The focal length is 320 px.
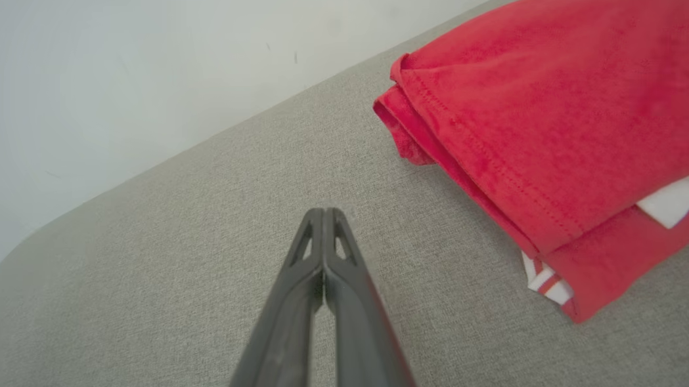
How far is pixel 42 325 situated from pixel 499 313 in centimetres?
38.5

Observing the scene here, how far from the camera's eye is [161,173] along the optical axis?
15.96 inches

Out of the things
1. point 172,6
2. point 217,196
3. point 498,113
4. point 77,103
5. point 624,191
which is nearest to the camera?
point 624,191

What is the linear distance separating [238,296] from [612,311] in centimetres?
20.1

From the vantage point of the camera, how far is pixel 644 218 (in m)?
0.138

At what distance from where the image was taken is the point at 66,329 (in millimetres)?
265

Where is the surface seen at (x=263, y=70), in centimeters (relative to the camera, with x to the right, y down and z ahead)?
(-14.1, -21.4, 55.0)

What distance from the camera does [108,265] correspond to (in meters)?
0.300

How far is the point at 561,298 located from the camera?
5.79 inches

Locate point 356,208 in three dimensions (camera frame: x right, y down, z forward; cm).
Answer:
(0.8, 1.0, 22.3)

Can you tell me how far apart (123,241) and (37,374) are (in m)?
0.126

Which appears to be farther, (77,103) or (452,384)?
(77,103)

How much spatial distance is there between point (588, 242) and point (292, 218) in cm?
17.5

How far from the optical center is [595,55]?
157 millimetres

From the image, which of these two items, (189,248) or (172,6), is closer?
(189,248)

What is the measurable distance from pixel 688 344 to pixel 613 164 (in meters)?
0.076

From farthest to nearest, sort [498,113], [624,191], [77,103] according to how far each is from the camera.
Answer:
1. [77,103]
2. [498,113]
3. [624,191]

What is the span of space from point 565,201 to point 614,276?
0.040 meters

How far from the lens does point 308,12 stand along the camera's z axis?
498 millimetres

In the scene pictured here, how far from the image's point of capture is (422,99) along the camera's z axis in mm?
170

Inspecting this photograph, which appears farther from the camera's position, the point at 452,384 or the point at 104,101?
the point at 104,101

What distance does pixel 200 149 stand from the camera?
0.413 m

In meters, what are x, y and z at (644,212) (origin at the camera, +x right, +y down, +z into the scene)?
(0.127, 0.008, 0.137)
